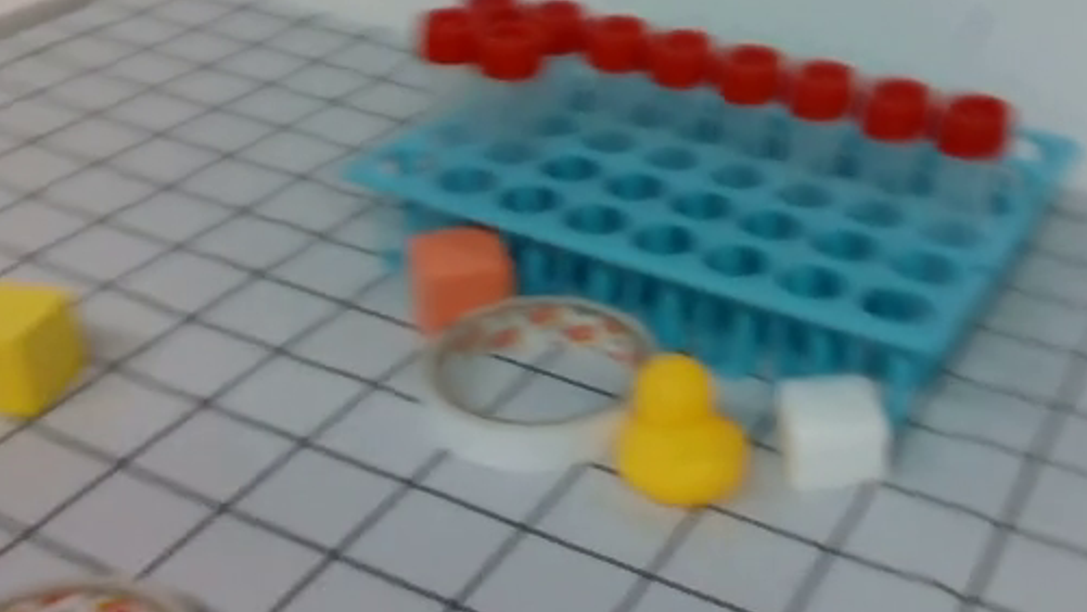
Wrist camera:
**Question:** Width of the white cube please. (in mm)
**Answer:** About 36 mm.

